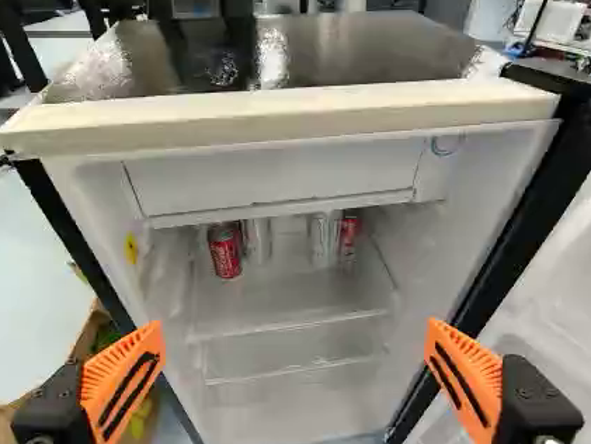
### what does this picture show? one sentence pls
An open mini fridge with a few drink cans on its top shelf, seen between two orange gripper fingers.

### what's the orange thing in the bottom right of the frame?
a gripper finger

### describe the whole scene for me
A small white-interior fridge with black sides stands open in an indoor space, with red and silver cans toward the back of its upper shelf and nothing obvious on the shelf below. Its top is dark and shiny with a pale front edge. Two orange gripper fingers with black mounts reach in from the lower left and right.

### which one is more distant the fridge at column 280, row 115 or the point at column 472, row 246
the point at column 472, row 246

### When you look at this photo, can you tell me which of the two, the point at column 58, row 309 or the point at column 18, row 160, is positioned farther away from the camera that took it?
the point at column 58, row 309

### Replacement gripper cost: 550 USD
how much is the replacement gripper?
550 USD

